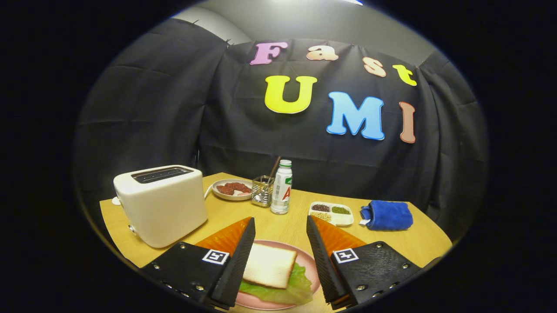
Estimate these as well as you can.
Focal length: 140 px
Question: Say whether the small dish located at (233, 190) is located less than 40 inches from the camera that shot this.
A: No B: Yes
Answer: B

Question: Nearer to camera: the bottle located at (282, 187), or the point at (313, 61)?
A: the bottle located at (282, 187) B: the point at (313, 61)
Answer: A

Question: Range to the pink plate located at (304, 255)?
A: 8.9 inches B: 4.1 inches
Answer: A

